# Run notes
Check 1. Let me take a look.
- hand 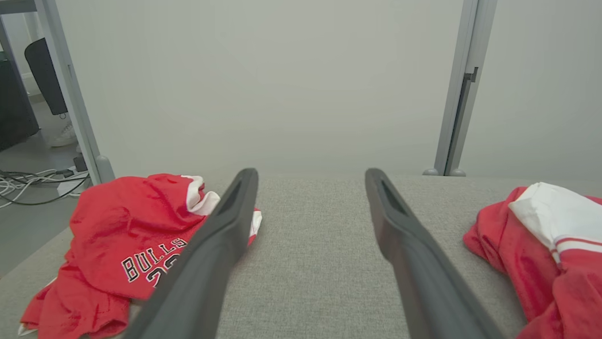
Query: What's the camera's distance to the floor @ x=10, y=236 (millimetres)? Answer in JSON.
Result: {"result_mm": 1010}
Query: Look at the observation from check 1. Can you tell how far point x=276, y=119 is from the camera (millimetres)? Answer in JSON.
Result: {"result_mm": 738}
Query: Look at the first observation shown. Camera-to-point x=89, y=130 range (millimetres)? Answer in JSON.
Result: {"result_mm": 863}
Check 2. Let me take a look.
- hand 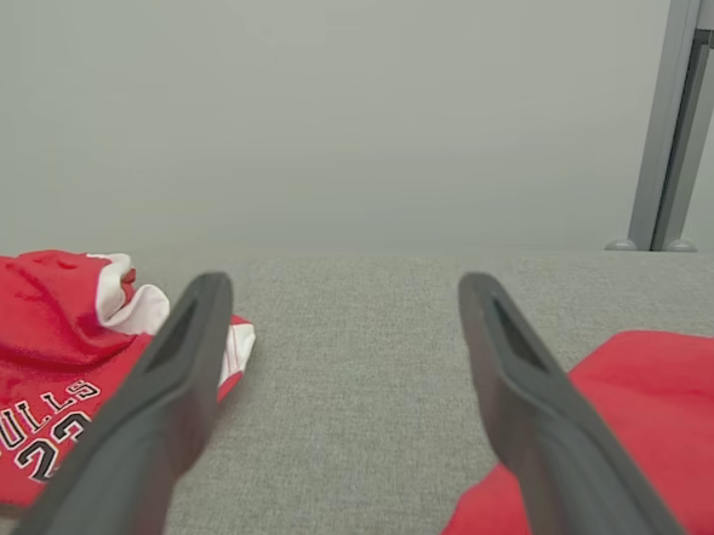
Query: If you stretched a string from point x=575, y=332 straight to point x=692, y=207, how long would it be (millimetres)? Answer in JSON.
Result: {"result_mm": 475}
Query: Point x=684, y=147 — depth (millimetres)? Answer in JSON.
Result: {"result_mm": 675}
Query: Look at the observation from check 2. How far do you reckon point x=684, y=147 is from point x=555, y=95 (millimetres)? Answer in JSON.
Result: {"result_mm": 166}
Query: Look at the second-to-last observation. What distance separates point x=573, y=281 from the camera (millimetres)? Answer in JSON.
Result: {"result_mm": 149}
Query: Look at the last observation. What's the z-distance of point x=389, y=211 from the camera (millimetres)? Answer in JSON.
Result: {"result_mm": 753}
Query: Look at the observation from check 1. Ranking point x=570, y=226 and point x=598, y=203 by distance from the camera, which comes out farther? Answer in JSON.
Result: {"result": "point x=598, y=203"}
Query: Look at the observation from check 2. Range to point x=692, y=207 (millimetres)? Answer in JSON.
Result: {"result_mm": 703}
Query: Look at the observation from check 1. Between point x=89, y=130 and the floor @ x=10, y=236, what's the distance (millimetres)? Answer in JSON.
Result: {"result_mm": 552}
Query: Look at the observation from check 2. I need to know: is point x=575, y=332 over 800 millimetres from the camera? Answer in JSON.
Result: {"result": false}
